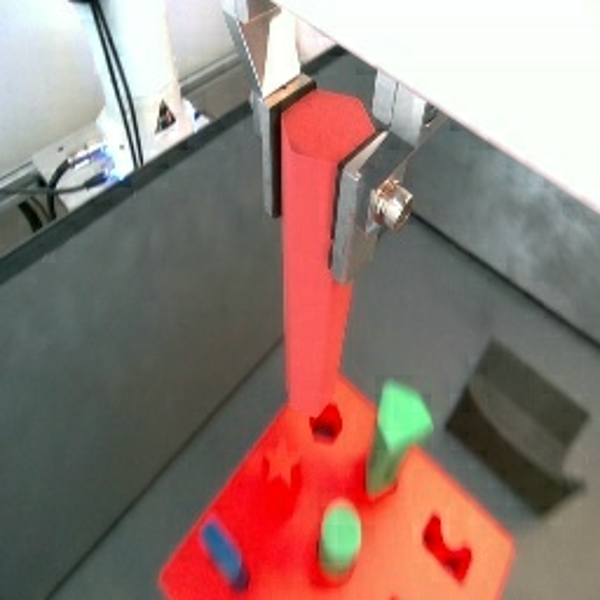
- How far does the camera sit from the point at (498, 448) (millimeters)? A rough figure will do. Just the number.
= 392
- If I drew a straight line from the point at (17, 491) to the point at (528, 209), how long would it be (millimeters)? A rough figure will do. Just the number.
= 675
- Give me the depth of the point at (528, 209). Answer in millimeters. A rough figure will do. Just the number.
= 537
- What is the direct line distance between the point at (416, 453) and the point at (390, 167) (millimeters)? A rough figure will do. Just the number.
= 319
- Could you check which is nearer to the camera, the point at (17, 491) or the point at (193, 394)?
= point at (17, 491)
